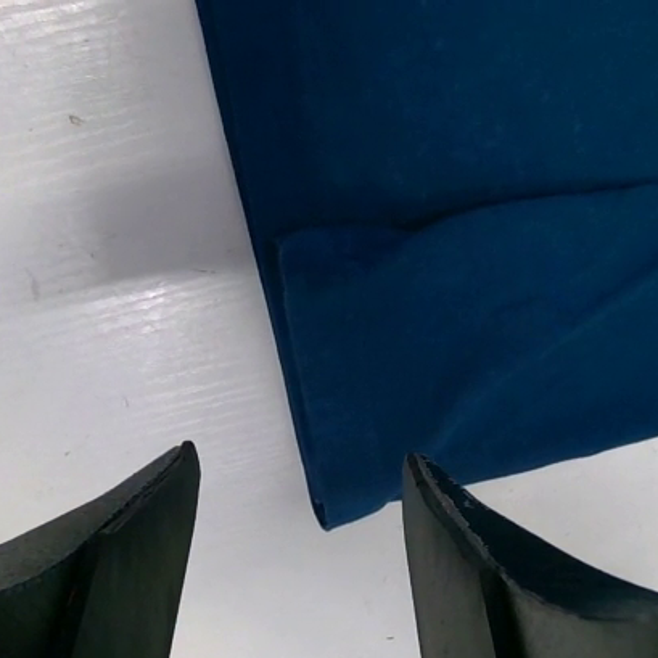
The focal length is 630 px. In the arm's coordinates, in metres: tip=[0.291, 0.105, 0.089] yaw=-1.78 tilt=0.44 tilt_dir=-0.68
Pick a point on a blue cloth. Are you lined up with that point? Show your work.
Blue cloth: at (382, 119)
Going straight down, the gripper lands at: (260, 329)
Gap right in the picture ≈ 0.040 m
Gap up in the picture ≈ 0.069 m
Picture right, in the arm's axes = (cos(yaw), sin(yaw)) = (cos(-1.78), sin(-1.78)) = (-0.208, -0.978)
Picture up, in the arm's axes = (-sin(yaw), cos(yaw)) = (0.978, -0.208)
Move = gap right · picture right + gap up · picture up = 0.040 · (-0.208, -0.978) + 0.069 · (0.978, -0.208) = (0.059, -0.053) m
Target = tip + move = (0.291, 0.105) + (0.059, -0.053) = (0.350, 0.052) m
Length of the move = √(0.059² + (-0.053)²) = 0.079 m
Lined up (within 0.02 m)? 0.079 ≥ 0.02, so no
